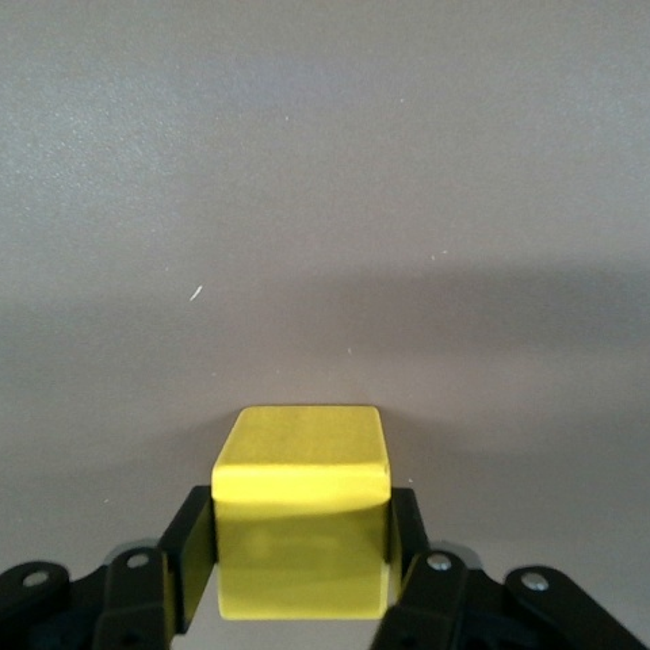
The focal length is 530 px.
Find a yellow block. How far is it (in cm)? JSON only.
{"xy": [299, 480], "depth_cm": 14.4}
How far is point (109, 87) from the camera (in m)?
0.17
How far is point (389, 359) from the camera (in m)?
0.18
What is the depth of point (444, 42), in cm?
16.4
